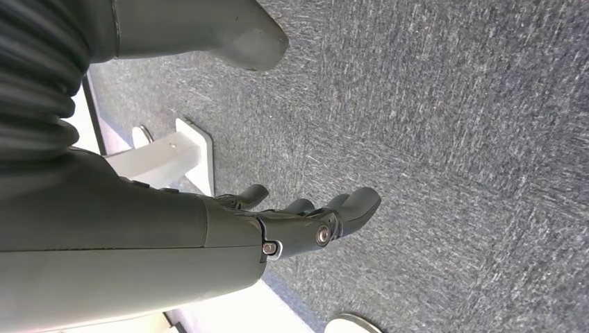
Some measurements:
How far is point (106, 138) from me, looking through this camera?
(A) 2.832 m (B) 1.853 m
-> A
What depth does the camera see point (258, 299) at?
(A) 0.984 m (B) 1.429 m
-> B
how much deeper in the frame is point (386, 25) than point (526, 91)
(A) 0.132 m (B) 0.041 m (C) 0.074 m (D) 0.023 m
-> A
Give me the direct distance from point (106, 138) to point (425, 265).
(A) 6.743 m (B) 3.025 m (C) 4.516 m
-> B
For this image, determine the depth of point (425, 265).
(A) 1.484 m (B) 0.729 m
-> B
How far away does point (449, 124) sit from the point where this was shot?
(A) 0.270 m (B) 0.590 m
-> B
